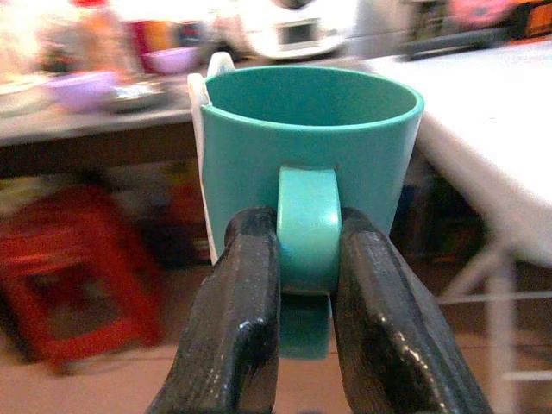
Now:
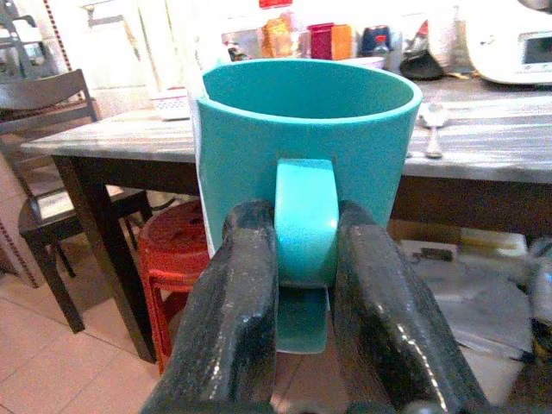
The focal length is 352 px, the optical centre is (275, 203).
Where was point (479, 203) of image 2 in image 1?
hidden
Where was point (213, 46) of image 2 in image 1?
[34, 45]
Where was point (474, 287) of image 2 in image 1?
hidden
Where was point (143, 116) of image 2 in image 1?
out of view
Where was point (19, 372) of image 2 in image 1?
out of view
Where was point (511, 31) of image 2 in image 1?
[266, 22]
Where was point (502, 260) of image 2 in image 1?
hidden
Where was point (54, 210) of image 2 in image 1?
out of view
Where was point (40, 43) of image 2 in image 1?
out of view
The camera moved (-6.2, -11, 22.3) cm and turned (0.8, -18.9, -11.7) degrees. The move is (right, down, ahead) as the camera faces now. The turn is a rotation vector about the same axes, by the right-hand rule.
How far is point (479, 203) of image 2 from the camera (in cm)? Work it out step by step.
Match in image 1: hidden, so can't triangulate
Estimated depth ≈ 39.8 cm
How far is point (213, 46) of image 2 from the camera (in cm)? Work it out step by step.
Match in image 1: (34, 45)
Lens distortion: small
With the camera's turn undone = (34, 45) rotated by (-0.8, 18.9, 11.7) degrees = (207, 43)
Disparity in x = 207 − 213 = -6 px, too small to triangulate
Estimated depth ≈ 122.2 cm
